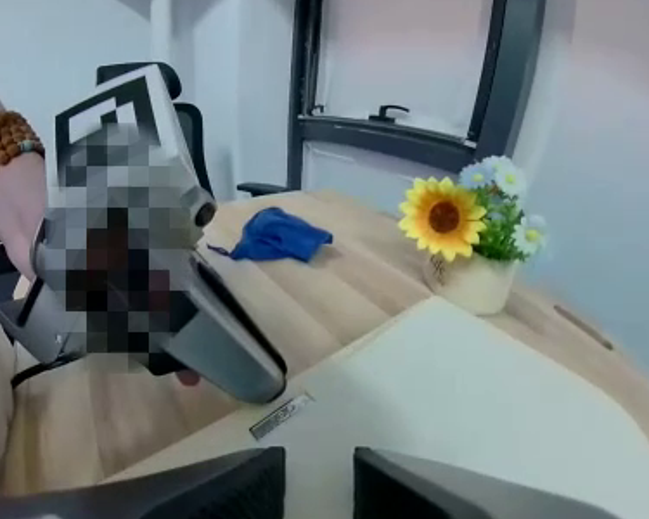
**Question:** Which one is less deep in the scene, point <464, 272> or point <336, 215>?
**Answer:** point <464, 272>

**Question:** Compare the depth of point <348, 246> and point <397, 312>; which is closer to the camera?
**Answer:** point <397, 312>

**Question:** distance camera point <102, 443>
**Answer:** 12.7 centimetres

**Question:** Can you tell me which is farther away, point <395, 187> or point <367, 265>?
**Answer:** point <395, 187>

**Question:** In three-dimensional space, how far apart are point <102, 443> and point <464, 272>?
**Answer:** 39.0 centimetres

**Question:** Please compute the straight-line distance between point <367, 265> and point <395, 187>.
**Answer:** 65.8 centimetres

